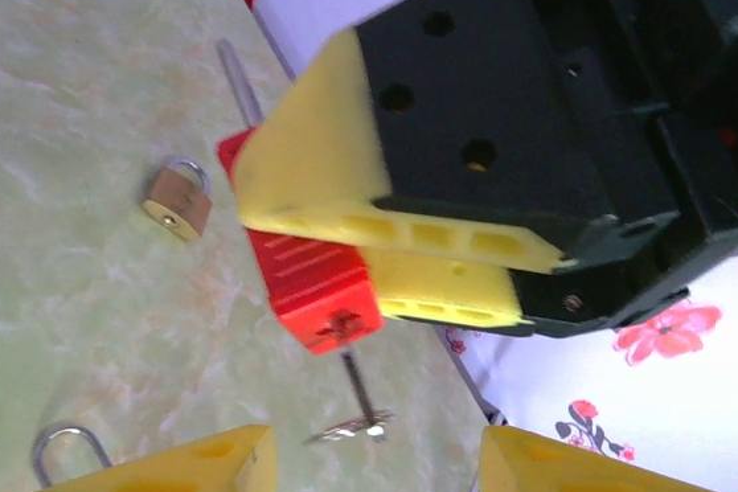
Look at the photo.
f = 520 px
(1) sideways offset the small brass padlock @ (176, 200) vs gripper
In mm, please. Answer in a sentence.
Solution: Measured sideways from the fingers, the position of the small brass padlock @ (176, 200) is 151 mm to the left.
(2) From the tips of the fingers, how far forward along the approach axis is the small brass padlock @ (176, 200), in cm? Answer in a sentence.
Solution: Looking down the gripper's axis, the fingertips are behind the small brass padlock @ (176, 200) by 28.3 cm.
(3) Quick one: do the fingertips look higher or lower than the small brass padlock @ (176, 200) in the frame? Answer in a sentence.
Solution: The fingertips are lower in the frame.
